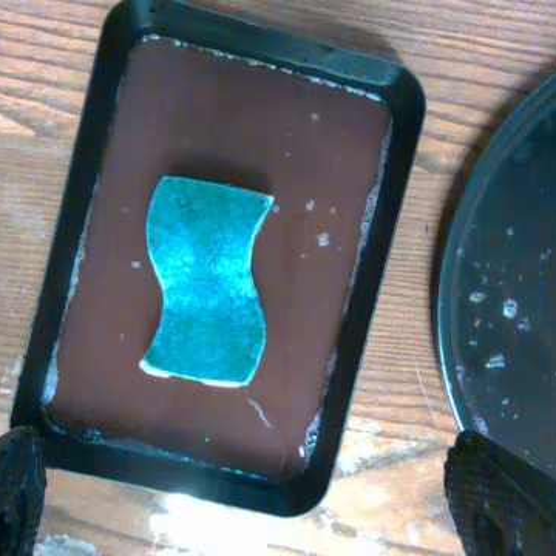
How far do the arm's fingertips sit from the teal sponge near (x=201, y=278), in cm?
roughly 20.2 centimetres
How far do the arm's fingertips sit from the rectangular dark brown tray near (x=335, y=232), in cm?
roughly 24.2 centimetres
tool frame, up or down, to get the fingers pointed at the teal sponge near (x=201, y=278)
down
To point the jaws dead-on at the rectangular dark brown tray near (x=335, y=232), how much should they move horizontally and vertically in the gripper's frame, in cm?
5.7 centimetres to the right; 4.3 centimetres down
